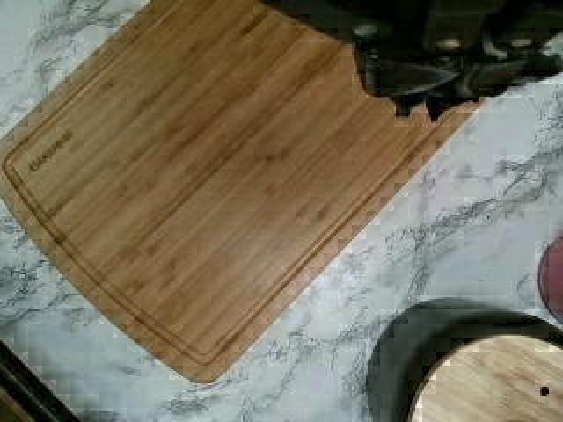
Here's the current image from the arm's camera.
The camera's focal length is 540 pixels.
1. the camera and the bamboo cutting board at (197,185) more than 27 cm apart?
yes
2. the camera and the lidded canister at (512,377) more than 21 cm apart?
yes
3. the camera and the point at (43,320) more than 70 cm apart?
no
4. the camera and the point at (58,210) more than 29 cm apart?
yes
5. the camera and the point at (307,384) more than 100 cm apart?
no
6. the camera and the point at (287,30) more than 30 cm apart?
yes
